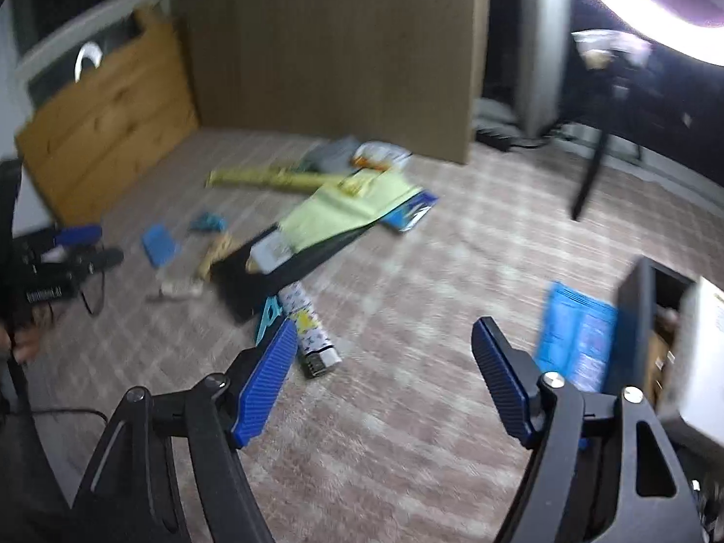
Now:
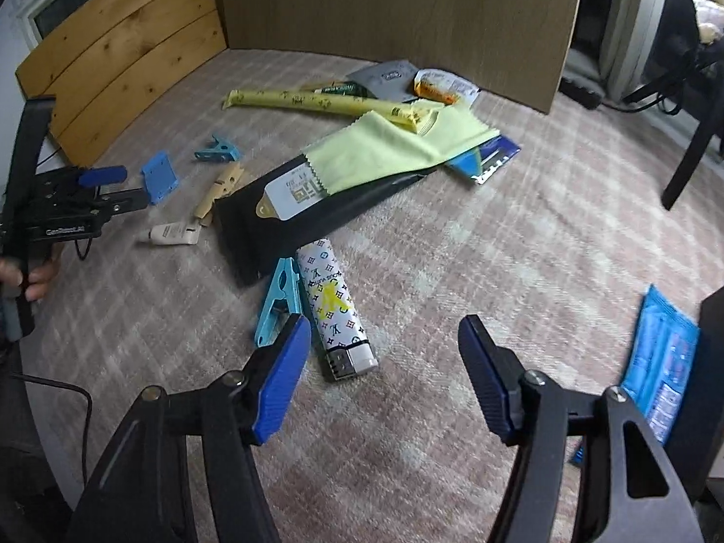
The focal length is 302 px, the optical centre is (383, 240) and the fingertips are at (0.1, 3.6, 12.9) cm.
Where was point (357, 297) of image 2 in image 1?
[324, 319]
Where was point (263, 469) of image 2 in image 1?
[266, 452]
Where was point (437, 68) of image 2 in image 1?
[375, 140]
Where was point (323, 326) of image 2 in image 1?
[301, 339]
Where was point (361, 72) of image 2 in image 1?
[316, 151]
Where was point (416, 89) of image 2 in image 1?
[358, 162]
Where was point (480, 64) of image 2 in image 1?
[407, 133]
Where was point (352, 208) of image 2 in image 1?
[315, 259]
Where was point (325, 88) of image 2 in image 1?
[288, 167]
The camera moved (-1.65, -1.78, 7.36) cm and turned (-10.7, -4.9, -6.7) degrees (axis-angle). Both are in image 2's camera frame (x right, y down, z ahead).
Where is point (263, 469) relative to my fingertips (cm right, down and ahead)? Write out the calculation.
In image 1: (266, 452)
Lens distortion: too large to triangulate
Depth: about 11.7 cm
Right of the camera: about -6.4 cm
Down from the camera: about 12.3 cm
Offset = (right, down, depth) - fingertips = (-6.4, 12.3, 11.7) - (0.1, 3.6, 12.9) = (-6.5, 8.7, -1.2) cm
If I closed now, would that point be between the fingertips? no
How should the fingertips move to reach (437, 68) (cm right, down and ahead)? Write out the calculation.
In image 1: (375, 140)
Lens distortion: too large to triangulate
Depth: about 27.2 cm
Right of the camera: about 5.6 cm
Down from the camera: about -17.7 cm
Offset = (right, down, depth) - fingertips = (5.6, -17.7, 27.2) - (0.1, 3.6, 12.9) = (5.5, -21.3, 14.3) cm
If I closed now, would that point be between the fingertips? no
